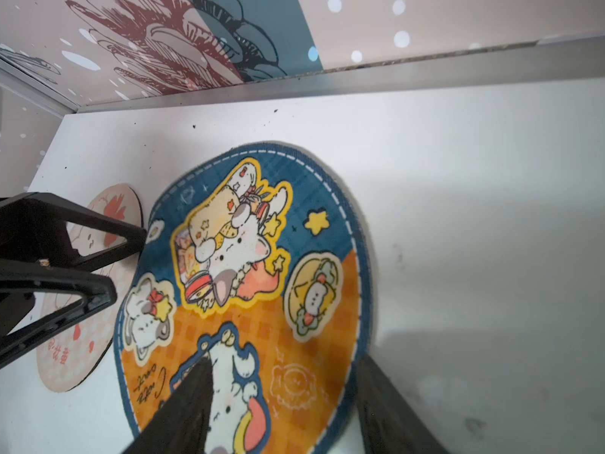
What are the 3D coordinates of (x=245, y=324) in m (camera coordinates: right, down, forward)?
(-0.030, 0.047, 0.129)

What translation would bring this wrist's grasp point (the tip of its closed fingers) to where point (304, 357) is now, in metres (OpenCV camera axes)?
(0.007, 0.003, 0.015)

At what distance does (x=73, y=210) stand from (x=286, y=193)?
0.161 meters

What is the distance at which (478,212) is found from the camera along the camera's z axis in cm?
9.9

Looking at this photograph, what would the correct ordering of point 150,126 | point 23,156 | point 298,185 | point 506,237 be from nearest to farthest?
point 506,237, point 298,185, point 150,126, point 23,156

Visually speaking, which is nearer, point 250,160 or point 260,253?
point 260,253

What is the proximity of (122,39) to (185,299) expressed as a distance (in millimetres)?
274

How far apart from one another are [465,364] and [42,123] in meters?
0.778

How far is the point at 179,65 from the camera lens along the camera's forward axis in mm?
254

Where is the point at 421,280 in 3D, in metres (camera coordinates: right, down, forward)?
(0.045, 0.019, 0.101)

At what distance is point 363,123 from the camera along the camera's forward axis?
13.4 cm

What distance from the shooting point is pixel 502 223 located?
9.5 cm

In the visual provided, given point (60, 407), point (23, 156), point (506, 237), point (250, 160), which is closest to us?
point (506, 237)

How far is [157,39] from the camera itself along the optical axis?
23.1 cm

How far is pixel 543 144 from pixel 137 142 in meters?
0.320

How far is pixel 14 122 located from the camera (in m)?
0.469

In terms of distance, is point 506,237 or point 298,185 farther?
point 298,185

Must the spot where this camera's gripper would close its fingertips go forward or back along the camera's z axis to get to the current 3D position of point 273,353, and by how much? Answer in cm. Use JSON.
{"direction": "forward", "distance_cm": 2.2}

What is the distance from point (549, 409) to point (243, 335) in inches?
4.36

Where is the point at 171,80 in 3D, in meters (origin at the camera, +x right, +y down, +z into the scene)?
(-0.154, -0.160, 0.285)

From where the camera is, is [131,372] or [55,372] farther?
[55,372]

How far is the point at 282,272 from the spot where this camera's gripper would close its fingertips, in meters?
0.043

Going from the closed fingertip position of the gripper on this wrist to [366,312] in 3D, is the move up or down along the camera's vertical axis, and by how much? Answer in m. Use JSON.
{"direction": "up", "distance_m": 0.018}

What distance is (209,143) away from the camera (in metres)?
0.196

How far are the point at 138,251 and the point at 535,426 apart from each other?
0.765 ft

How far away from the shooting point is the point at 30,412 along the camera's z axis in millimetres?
211

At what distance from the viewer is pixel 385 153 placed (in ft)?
0.404
